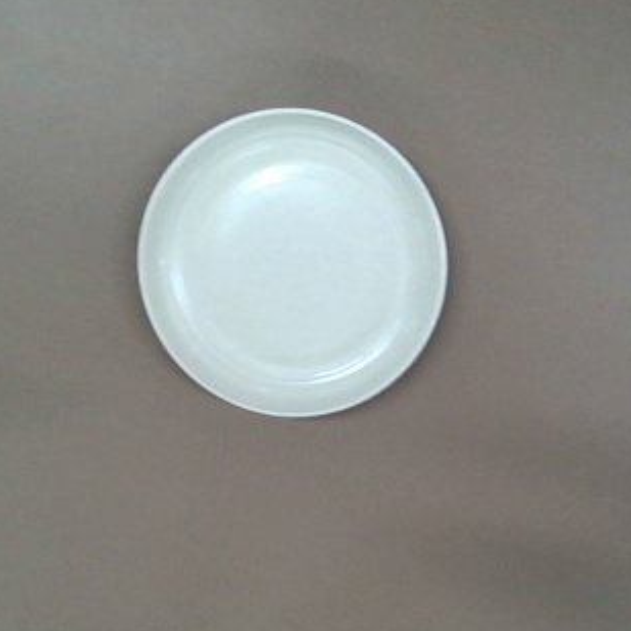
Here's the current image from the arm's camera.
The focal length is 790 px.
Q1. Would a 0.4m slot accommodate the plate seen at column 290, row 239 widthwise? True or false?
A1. True.

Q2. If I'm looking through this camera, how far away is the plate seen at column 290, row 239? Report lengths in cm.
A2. 52.5

